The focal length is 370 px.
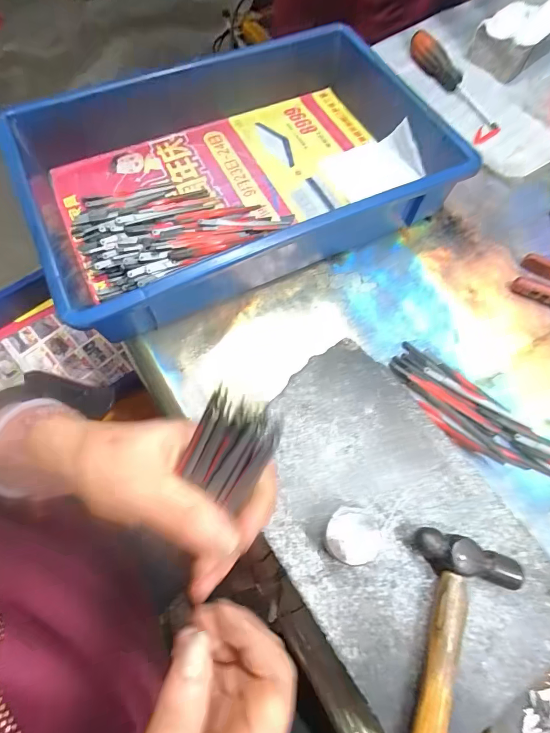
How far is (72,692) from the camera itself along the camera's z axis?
23.0 centimetres

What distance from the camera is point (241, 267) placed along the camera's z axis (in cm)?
38.9

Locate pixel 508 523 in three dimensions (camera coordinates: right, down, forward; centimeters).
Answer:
(16.1, 10.9, 25.7)

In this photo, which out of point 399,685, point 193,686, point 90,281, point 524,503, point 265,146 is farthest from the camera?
point 265,146

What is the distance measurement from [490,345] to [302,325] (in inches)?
7.47

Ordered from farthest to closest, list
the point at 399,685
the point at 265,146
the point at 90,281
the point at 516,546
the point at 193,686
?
the point at 265,146 > the point at 90,281 > the point at 516,546 > the point at 399,685 > the point at 193,686

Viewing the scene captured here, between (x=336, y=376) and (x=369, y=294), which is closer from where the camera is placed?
(x=336, y=376)

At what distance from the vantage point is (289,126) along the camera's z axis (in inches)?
19.64

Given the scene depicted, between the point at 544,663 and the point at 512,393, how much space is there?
213mm

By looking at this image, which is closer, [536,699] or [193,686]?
[193,686]

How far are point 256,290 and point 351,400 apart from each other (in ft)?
0.557

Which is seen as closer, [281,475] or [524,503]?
[281,475]

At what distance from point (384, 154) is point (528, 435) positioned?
1.201ft

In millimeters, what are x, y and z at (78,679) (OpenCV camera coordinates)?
(-125, 200, 237)

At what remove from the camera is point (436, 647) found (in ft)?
0.718

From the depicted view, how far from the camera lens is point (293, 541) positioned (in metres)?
0.251

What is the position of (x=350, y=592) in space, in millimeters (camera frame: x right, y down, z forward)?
(49, 146, 240)

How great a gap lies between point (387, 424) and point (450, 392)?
0.096 m

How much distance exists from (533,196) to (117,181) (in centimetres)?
51.3

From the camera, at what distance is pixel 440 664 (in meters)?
0.214

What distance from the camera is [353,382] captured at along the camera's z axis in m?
0.296

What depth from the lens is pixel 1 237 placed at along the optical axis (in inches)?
47.79

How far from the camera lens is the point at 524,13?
57.6 cm
